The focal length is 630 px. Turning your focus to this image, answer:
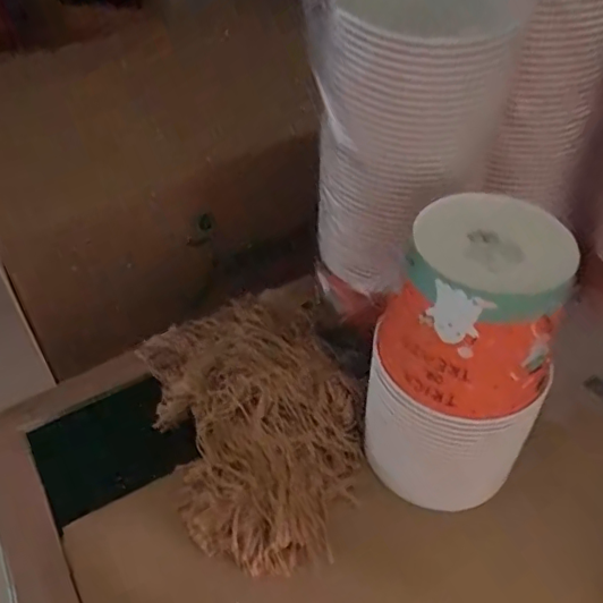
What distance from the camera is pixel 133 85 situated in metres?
0.441

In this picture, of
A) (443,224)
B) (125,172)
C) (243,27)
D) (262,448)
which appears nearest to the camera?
(243,27)

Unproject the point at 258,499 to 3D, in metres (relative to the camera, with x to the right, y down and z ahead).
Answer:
(-0.042, 0.194, 0.620)

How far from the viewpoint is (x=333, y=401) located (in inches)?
26.14

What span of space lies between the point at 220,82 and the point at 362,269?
256 mm

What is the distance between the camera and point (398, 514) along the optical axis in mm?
630

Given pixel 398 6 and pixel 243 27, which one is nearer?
pixel 243 27

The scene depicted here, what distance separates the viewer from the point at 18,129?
0.454 m

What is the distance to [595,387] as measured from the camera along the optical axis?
714 millimetres

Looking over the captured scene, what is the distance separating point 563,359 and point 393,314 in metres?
0.269

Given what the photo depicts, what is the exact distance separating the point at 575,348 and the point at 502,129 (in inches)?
10.56

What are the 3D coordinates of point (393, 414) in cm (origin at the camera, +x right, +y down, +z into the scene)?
(8.6, 10.5, 59.0)

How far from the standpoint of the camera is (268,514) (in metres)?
0.613

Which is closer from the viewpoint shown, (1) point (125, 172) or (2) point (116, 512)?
(1) point (125, 172)

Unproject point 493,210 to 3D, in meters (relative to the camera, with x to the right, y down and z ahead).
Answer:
(0.155, -0.074, 0.510)

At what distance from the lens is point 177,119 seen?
1.746 ft

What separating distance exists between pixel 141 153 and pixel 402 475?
389 mm

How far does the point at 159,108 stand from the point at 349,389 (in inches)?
13.63

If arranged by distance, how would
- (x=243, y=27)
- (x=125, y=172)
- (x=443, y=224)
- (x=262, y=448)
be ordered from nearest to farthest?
(x=243, y=27) → (x=443, y=224) → (x=125, y=172) → (x=262, y=448)

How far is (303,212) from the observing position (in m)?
0.774

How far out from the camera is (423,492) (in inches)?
24.50

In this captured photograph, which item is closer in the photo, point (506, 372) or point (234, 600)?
point (506, 372)

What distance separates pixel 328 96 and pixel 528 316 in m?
0.270
